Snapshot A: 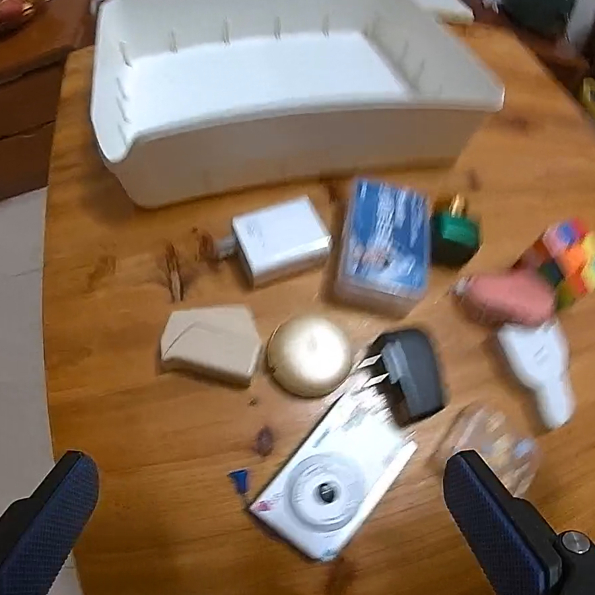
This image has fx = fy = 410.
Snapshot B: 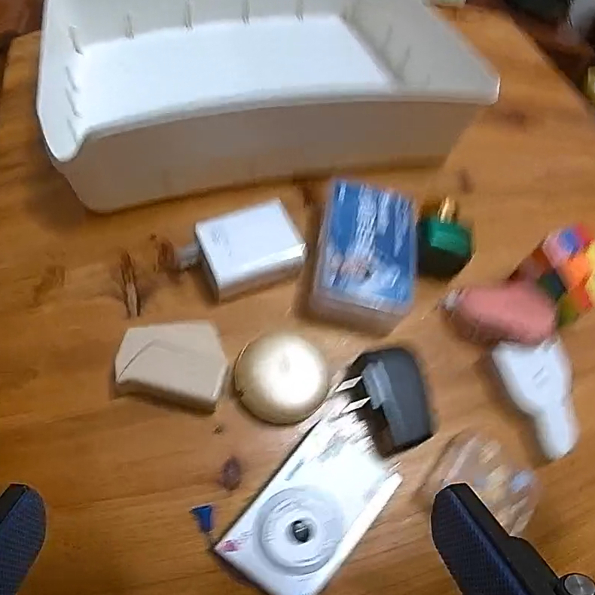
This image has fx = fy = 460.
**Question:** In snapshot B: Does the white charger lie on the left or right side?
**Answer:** right

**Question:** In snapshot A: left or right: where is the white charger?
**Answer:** right

